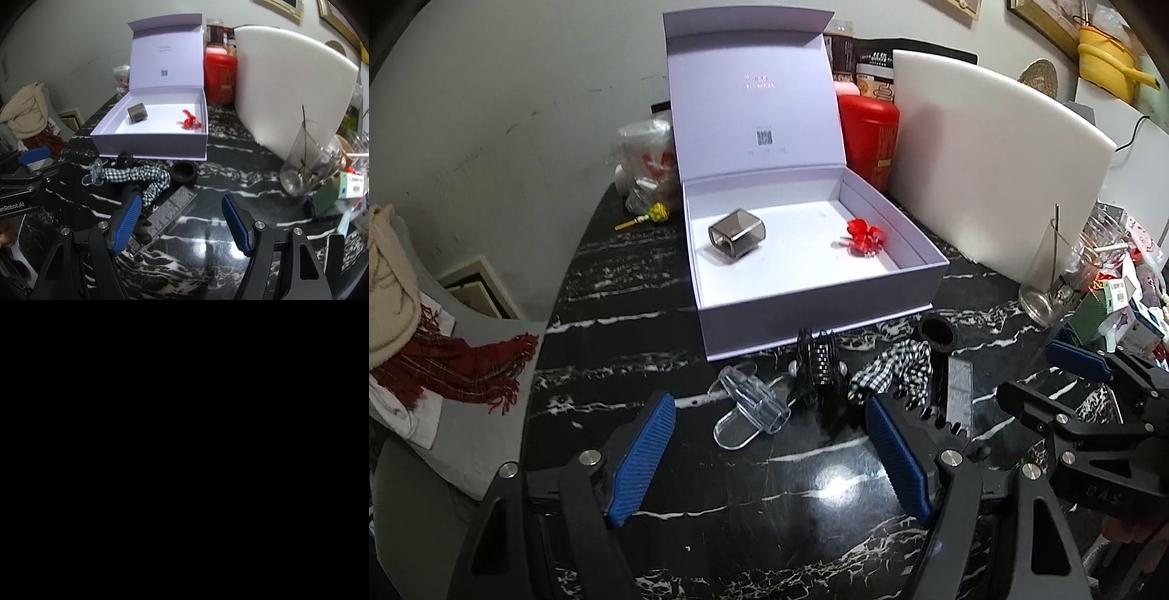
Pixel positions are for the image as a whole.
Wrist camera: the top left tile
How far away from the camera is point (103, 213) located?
0.616 feet

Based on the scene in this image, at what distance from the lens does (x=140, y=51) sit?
0.34 metres

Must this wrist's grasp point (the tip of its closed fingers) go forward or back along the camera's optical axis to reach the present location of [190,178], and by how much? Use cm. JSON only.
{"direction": "forward", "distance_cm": 7.1}

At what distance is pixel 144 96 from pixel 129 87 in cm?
5.7

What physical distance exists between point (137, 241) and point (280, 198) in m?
0.23

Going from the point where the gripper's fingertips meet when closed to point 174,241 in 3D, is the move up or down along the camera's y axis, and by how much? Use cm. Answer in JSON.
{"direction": "down", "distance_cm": 7.2}

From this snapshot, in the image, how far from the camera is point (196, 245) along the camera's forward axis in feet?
0.51

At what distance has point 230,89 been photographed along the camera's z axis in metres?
0.36

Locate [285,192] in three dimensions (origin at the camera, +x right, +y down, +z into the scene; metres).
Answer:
(0.181, 0.061, 0.195)

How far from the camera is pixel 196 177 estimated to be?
0.687ft

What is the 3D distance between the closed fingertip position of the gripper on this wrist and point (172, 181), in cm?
8.0

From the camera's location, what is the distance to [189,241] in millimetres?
161

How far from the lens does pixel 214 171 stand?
0.24 m

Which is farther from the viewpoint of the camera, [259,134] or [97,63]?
[97,63]

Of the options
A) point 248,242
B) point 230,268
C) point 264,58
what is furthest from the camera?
point 264,58

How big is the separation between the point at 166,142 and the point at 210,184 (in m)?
0.10

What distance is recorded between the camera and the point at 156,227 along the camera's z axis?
0.520 ft

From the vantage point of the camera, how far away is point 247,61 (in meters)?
0.24

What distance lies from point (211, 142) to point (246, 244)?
9.43 inches

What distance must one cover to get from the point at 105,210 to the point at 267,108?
34.8 centimetres

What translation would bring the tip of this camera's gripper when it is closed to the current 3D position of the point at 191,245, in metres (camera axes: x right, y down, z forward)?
(0.010, 0.077, 0.027)

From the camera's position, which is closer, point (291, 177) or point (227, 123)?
point (291, 177)

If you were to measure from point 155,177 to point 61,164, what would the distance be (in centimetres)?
28.0

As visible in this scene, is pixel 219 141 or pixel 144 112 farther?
pixel 144 112

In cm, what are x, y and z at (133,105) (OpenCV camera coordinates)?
(-15.5, -16.6, 41.3)

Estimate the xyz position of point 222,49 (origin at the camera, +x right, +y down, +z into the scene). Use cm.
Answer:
(13.7, -36.9, 36.7)

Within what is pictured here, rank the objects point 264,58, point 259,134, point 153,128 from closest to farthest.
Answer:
point 264,58 < point 259,134 < point 153,128
